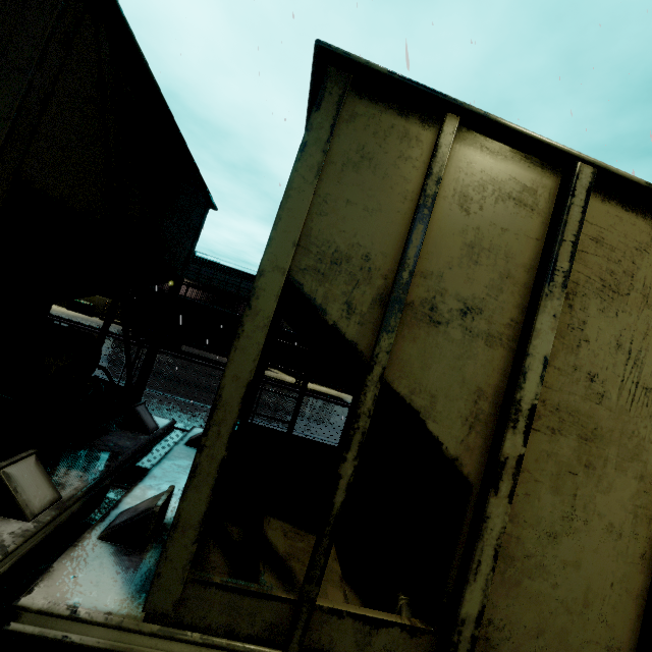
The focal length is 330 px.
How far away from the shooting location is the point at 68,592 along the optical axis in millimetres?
1504

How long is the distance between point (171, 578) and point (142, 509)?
0.65 m

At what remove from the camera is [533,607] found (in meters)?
1.73

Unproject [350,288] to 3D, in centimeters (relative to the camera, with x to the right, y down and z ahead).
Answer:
(13, -19, 167)

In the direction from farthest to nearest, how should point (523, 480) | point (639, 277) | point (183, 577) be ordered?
point (639, 277) > point (523, 480) > point (183, 577)

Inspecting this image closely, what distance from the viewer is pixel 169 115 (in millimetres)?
2602

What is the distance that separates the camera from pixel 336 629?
5.22ft

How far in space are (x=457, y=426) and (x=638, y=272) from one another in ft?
4.68

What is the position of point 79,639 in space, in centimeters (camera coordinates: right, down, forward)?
(-108, 137, 143)

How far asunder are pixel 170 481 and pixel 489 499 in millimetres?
2422

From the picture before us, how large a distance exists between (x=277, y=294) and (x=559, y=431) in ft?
5.60

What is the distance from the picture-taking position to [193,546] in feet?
4.93

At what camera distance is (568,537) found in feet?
5.83

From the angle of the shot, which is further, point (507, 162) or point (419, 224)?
point (507, 162)

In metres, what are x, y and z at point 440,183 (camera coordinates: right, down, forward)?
(0.62, -0.77, 1.76)

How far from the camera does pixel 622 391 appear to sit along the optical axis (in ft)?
6.11

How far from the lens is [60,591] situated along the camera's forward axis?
58.9 inches

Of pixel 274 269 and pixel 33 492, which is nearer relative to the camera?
pixel 274 269

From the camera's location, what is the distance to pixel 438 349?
1.72 m

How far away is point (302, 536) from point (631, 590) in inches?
74.0

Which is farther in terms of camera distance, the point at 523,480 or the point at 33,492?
the point at 33,492

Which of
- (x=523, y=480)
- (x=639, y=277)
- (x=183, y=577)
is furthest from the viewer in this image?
(x=639, y=277)

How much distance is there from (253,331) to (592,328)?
189 cm
